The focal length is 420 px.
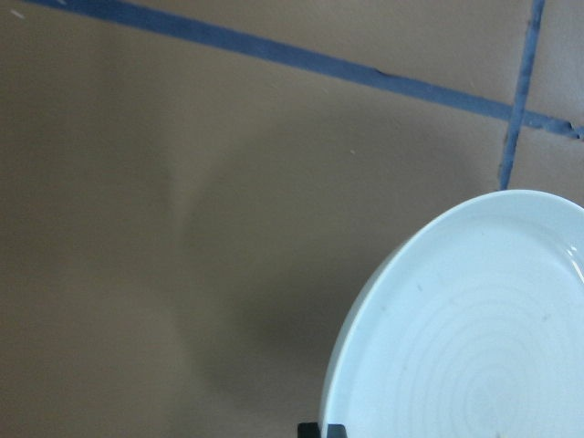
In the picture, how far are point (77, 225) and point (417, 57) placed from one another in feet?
0.63

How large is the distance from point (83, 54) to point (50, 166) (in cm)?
4.8

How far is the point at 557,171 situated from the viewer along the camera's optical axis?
280 mm

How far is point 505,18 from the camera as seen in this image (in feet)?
0.81

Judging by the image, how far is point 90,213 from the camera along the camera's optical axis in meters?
0.18

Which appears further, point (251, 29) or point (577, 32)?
point (577, 32)

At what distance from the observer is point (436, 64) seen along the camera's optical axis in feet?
0.77

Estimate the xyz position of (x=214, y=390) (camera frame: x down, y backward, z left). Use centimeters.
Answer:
(8.6, -21.7, 4.0)

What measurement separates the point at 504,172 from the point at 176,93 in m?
0.20

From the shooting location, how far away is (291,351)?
22.9 centimetres

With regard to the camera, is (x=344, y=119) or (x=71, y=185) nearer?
(x=71, y=185)

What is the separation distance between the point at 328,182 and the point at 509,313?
108 millimetres

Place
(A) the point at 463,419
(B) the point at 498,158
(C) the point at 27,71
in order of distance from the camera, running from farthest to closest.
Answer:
(B) the point at 498,158 → (A) the point at 463,419 → (C) the point at 27,71

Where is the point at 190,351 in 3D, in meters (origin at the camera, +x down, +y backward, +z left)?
(0.064, -0.209, 0.050)

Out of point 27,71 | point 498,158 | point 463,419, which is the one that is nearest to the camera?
point 27,71

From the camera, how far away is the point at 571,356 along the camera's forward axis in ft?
0.71

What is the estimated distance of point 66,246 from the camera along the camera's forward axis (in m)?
0.18

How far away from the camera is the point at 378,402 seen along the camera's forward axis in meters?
0.18

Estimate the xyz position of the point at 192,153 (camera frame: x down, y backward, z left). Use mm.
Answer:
(-31, -196, 46)

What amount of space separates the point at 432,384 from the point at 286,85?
154 millimetres

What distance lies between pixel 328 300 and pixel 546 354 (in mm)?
111

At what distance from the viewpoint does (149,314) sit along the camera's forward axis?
20.0 centimetres
